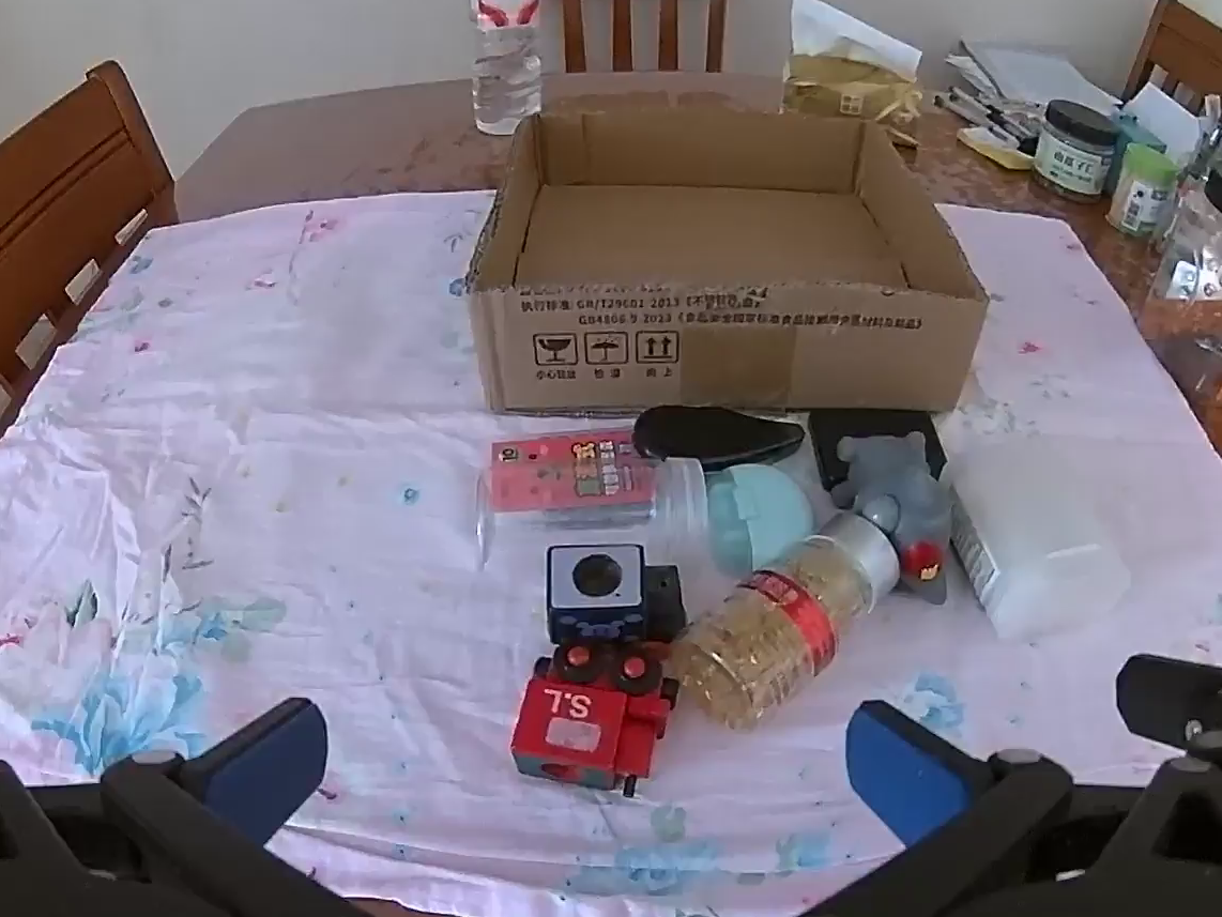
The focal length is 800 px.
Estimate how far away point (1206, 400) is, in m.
0.404
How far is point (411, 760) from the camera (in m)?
0.286
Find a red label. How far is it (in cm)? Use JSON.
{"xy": [802, 608], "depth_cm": 27.5}
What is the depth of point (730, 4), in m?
1.218
